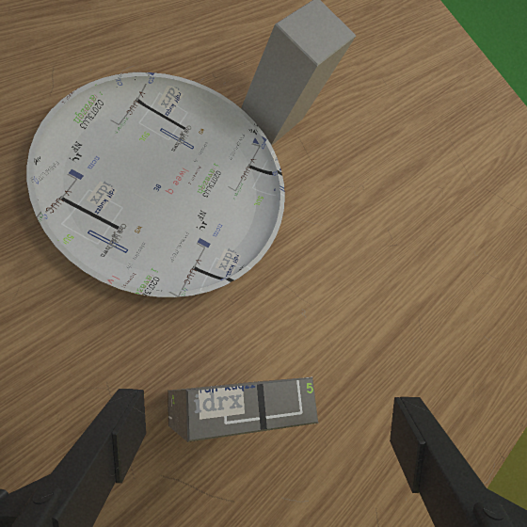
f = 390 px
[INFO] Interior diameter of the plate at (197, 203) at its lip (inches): 6
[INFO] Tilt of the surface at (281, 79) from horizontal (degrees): 90
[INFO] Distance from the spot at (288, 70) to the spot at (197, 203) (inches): 4
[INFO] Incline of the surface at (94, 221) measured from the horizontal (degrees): 0
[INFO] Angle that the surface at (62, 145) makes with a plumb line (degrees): 67
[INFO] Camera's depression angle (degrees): 64
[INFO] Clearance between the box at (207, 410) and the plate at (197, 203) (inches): 2
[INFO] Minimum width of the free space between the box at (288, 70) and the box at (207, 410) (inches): 7
